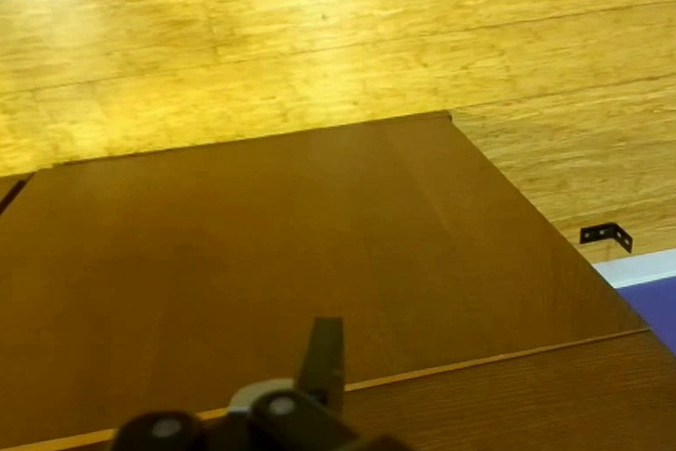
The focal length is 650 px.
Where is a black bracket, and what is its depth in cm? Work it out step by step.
Position in the image: (605, 232)
Edges: (580, 230), (633, 239)
Apparent size = sqrt((633 - 580)**2 + (239 - 230)**2) = 54 px
Real size ~ 12.9 cm
Depth = focal length * real size / apparent size = 650 * 12.9 / 54 = 155.3 cm
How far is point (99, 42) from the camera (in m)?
1.05
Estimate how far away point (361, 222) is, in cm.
81.5
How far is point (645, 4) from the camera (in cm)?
123.5
